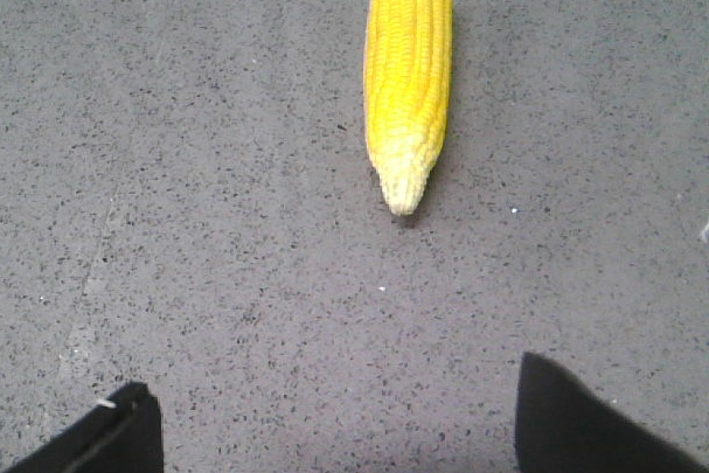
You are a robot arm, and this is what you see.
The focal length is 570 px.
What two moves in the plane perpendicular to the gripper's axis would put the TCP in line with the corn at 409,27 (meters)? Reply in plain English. Aligning the claw with the corn at 409,27 in the tool frame takes 0.04 m right and 0.08 m up.
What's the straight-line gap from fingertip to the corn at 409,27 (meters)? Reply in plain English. The corn at 409,27 is located 0.27 m from the end effector's fingertips.
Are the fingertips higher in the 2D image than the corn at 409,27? No.
